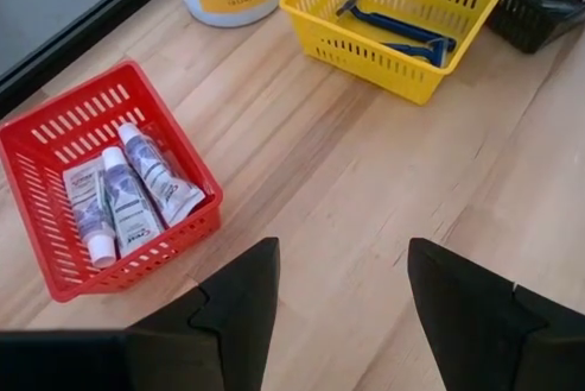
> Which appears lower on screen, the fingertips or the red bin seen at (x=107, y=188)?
the fingertips
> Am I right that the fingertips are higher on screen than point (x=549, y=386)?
yes
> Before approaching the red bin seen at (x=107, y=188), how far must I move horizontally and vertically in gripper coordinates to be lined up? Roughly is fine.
17 centimeters to the left, then 4 centimeters down
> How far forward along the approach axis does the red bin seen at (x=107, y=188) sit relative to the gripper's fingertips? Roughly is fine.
about 18 centimeters
